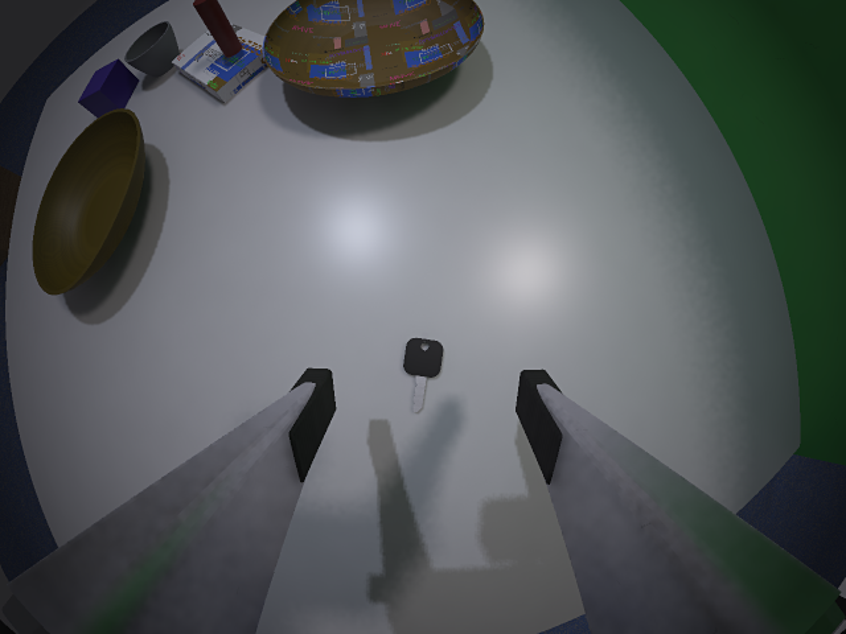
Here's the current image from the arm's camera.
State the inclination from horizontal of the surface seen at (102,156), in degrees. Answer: 42 degrees.
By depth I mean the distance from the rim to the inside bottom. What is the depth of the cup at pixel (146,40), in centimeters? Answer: 3.5 cm.
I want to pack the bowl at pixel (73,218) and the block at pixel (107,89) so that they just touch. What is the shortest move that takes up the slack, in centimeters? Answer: 4.8 cm.
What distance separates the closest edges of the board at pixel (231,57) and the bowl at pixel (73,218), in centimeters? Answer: 5.9 cm.
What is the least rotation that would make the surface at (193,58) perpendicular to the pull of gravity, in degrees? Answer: 3 degrees.
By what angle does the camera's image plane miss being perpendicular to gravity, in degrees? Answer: 6 degrees.
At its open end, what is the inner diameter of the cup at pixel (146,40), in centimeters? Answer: 5.1 cm.
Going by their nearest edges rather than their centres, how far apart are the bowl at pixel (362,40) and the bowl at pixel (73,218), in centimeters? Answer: 9.9 cm.
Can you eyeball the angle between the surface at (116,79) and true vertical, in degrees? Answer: 0 degrees.
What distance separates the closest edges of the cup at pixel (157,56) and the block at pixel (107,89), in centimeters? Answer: 1.0 cm.
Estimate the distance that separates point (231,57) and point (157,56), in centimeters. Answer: 9.6 cm.
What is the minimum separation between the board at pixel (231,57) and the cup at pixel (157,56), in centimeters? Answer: 1.3 cm.
